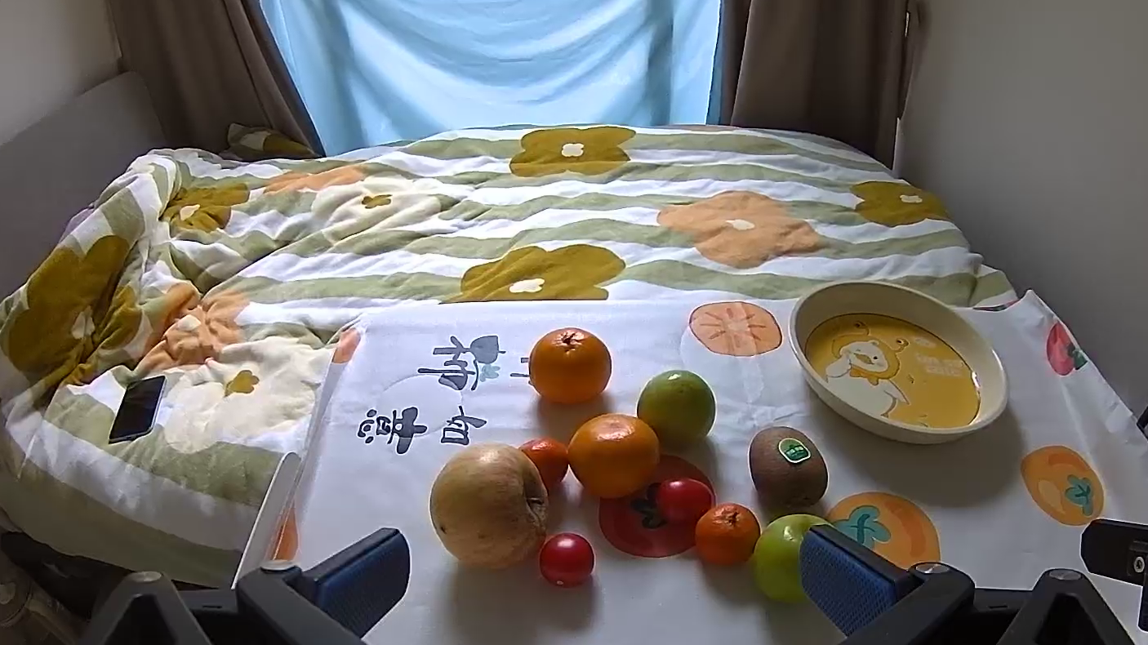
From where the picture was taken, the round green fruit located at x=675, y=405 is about 40.4 centimetres away.
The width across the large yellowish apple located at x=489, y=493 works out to 6.7 centimetres.
